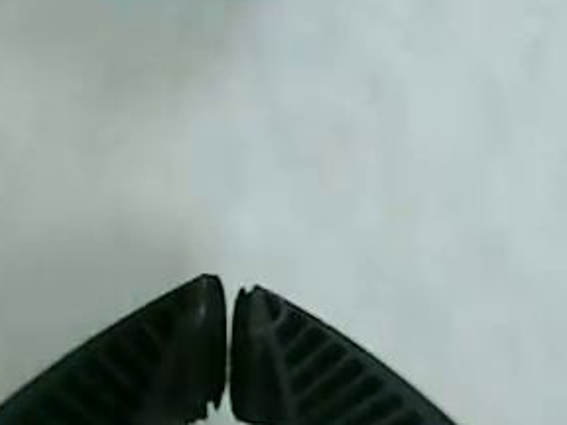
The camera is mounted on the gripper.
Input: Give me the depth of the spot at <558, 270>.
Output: 17.1 cm
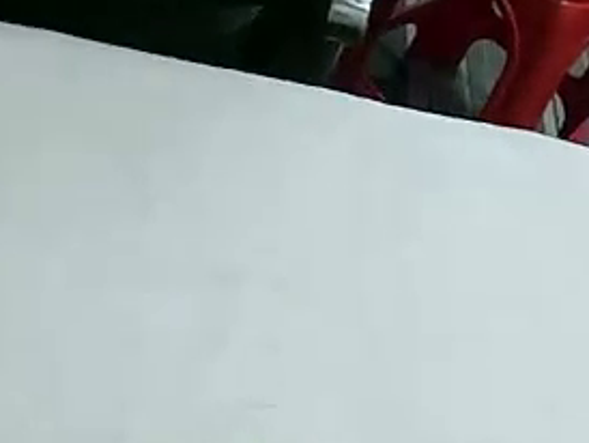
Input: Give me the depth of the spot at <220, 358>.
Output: 37.0 cm
